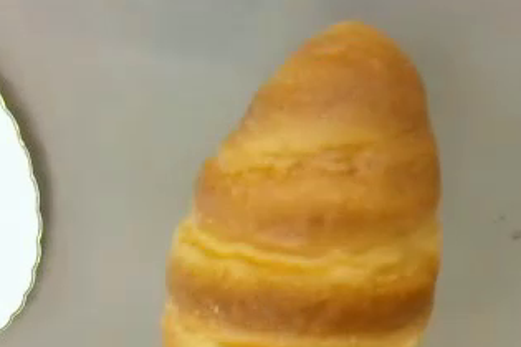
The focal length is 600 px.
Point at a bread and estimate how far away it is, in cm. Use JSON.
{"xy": [308, 250], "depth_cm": 9.5}
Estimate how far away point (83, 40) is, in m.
0.288
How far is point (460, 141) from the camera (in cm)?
28.2
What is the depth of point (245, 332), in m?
0.098
